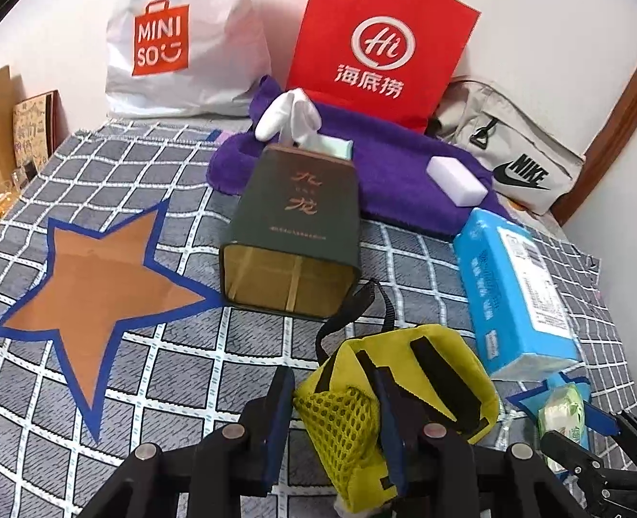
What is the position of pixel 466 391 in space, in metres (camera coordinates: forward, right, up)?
(0.123, 0.074, -0.064)

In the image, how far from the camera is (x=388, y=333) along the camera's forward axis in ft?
0.459

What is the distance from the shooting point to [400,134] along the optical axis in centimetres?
41.7

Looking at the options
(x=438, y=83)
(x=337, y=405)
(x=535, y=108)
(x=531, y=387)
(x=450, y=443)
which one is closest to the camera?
(x=450, y=443)

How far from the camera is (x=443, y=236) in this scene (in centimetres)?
30.5

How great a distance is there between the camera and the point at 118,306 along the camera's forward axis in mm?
167

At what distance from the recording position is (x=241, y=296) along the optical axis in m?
0.187

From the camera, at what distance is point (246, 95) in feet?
1.165

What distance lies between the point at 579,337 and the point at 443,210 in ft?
0.869

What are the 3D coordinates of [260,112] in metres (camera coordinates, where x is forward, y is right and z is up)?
(0.320, -0.070, 0.177)

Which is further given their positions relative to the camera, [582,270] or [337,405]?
[582,270]

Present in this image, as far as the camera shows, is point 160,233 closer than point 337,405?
No

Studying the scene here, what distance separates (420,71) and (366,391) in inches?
17.01

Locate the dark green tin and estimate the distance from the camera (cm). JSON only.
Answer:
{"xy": [289, 236], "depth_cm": 16.1}

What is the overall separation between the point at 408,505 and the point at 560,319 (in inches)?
8.06

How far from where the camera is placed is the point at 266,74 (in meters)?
0.363

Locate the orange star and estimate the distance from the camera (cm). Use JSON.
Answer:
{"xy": [92, 284], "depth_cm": 17.2}

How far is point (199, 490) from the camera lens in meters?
0.047

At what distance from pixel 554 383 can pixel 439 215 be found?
0.216m
